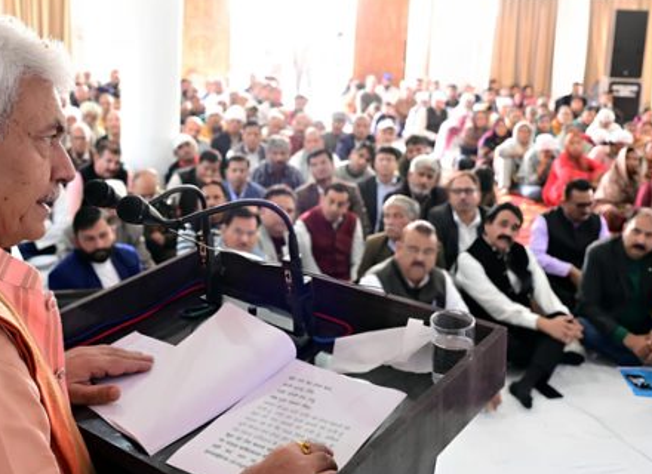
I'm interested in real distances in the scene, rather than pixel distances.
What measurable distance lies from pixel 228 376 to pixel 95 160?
468 centimetres

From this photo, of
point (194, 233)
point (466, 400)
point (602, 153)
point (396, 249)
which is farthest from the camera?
point (602, 153)

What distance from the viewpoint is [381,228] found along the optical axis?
5.11 m

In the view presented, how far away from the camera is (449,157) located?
29.4 ft

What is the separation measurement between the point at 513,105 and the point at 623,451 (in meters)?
8.51

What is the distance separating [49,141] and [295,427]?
45 centimetres

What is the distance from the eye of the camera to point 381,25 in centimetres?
1266

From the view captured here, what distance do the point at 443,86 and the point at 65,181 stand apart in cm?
1178

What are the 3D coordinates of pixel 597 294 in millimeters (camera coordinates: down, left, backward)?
(297, -1430, -4076)

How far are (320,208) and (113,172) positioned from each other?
1.72 m

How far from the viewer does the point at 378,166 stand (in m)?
5.43

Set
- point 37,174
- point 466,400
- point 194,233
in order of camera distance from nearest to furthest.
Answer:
point 37,174
point 466,400
point 194,233

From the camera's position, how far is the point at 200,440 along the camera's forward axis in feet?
3.01

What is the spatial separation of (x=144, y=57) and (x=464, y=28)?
332 inches

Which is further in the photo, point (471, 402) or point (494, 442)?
point (494, 442)

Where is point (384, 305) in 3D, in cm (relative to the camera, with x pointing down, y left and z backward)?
(11, -9, -122)

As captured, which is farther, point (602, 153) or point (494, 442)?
point (602, 153)

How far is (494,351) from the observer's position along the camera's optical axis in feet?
3.70

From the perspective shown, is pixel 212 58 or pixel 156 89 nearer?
pixel 156 89

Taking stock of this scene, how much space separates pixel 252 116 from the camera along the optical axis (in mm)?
7904

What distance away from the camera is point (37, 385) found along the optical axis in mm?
782

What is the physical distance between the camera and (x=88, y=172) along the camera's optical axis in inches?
210

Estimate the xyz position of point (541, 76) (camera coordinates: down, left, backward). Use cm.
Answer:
(-279, -373, -1321)
